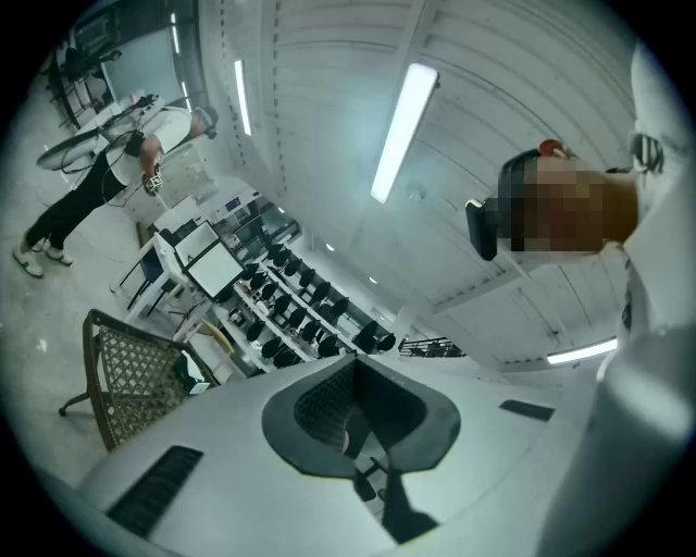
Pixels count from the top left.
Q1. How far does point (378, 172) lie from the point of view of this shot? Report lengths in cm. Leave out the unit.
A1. 133.0

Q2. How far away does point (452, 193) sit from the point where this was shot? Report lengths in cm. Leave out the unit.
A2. 133.9

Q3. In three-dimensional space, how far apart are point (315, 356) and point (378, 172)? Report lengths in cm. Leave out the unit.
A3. 204.9

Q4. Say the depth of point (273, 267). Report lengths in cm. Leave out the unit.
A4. 203.1

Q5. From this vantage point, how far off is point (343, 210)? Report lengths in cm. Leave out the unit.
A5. 251.1

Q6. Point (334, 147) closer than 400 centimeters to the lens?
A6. yes

